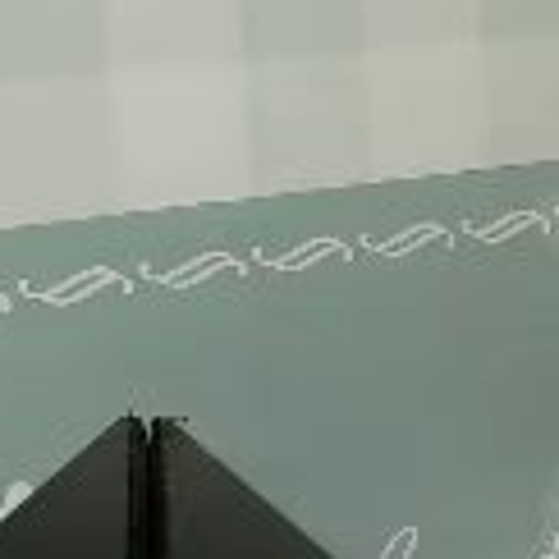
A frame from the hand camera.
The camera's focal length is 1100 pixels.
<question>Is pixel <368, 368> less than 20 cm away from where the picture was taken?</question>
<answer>No.</answer>
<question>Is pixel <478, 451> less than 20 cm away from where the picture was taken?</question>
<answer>No.</answer>
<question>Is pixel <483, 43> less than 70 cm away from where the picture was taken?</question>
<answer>Yes.</answer>
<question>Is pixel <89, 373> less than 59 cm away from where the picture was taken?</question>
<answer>Yes.</answer>
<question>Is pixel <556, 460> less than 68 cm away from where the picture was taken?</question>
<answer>Yes.</answer>
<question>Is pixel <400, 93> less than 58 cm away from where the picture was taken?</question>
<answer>Yes.</answer>
